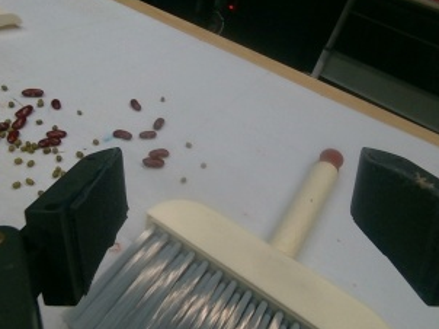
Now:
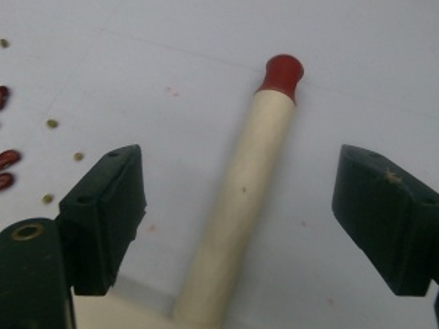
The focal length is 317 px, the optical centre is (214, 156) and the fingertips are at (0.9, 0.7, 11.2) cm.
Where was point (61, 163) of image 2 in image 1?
[192, 166]
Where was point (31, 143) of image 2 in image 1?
[175, 151]
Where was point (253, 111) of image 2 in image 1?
[315, 169]
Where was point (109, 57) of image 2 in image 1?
[223, 125]
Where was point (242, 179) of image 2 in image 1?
[310, 196]
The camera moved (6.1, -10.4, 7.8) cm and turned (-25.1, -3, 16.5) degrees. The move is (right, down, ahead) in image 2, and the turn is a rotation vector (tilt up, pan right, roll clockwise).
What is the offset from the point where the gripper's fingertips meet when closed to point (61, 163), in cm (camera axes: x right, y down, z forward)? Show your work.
In image 1: (192, 166)
Lens distortion: small
With the camera's turn undone = (192, 166) rotated by (25.1, 3, -16.5) degrees = (190, 26)
Parallax in y = 26 - 163 = -137 px
Pixels from centre = 26 - 156 = -130 px
Depth = (focal length * move down - pixels from centre * move ahead) / parallax = (317 * (-10.4) - (-130) * 7.8) / (-137) = (-3296.8 - (-1014)) / (-137) = -2282.8 / (-137) = 16.7 cm
Right of the camera = (x - centre x) * depth / focal length = (61 - 214) * 16.7 / 317 = -8.1 cm
Down from the camera = (y - centre y) * depth / focal length = (163 - 156) * 16.7 / 317 = 0.4 cm
From the fingertips = (right, down, depth) - fingertips = (-8.1, 0.4, 16.7) - (0.9, 0.7, 11.2) = (-9.0, -0.3, 5.5) cm
Would closing now pinch that exact spot? no
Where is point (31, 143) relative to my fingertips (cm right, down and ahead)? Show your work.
In image 1: (175, 151)
Lens distortion: small
With the camera's turn undone = (175, 151) rotated by (25.1, 3, -16.5) degrees = (167, 15)
Parallax in x = 167 - 31 = 136 px
Pixels from centre = 167 - 214 = -47 px
Depth = (focal length * move right - pixels from centre * move ahead) / parallax = (317 * 6.1 - (-47) * 7.8) / 136 = (1933.7 - (-366.6)) / 136 = 2300.3 / 136 = 16.9 cm
Right of the camera = (x - centre x) * depth / focal length = (31 - 214) * 16.9 / 317 = -9.8 cm
Down from the camera = (y - centre y) * depth / focal length = (143 - 156) * 16.9 / 317 = -0.7 cm
From the fingertips = (right, down, depth) - fingertips = (-9.8, -0.7, 16.9) - (0.9, 0.7, 11.2) = (-10.7, -1.4, 5.7) cm
Would closing now pinch that exact spot? no
